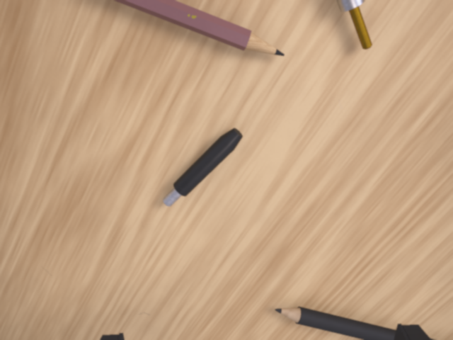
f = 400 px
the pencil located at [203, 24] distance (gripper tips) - 0.12 m.
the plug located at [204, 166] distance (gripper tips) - 0.08 m.
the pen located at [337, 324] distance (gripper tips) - 0.12 m.
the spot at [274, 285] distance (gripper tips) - 0.10 m.
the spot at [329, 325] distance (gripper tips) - 0.12 m.
